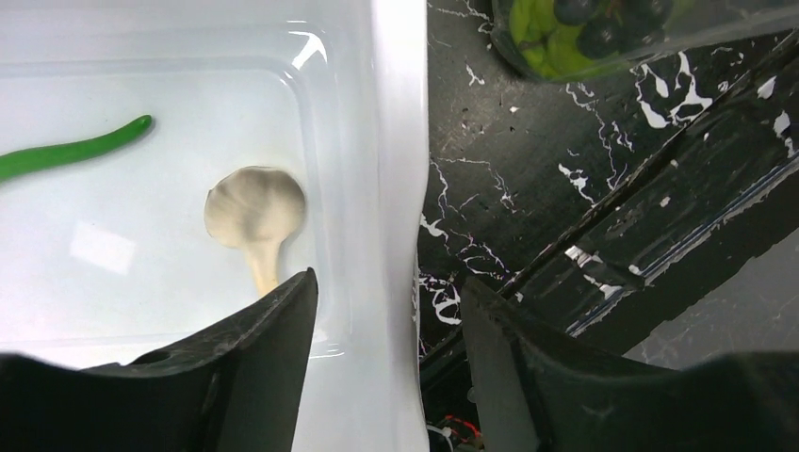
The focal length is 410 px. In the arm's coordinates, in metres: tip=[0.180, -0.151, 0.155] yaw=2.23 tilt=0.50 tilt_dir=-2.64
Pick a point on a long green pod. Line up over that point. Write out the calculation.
Long green pod: pixel (28, 160)
Spot straight below the gripper: (386, 281)
Error right in the image ~ -0.218 m
Error up in the image ~ 0.019 m
Image right, in the arm's axes = (cos(yaw), sin(yaw)) = (cos(2.23), sin(2.23)) = (-0.612, 0.790)
Image up, in the arm's axes = (-sin(yaw), cos(yaw)) = (-0.790, -0.612)
Move = error right * image right + error up * image up = -0.218 * (-0.612, 0.790) + 0.019 * (-0.790, -0.612) = (0.118, -0.184) m
Target = tip + move = (0.180, -0.151) + (0.118, -0.184) = (0.298, -0.335) m
Distance to move = sqrt(0.118**2 + (-0.184)**2) = 0.219 m
Lined up to begin with (within 0.02 m)? 0.219 >= 0.02, so no
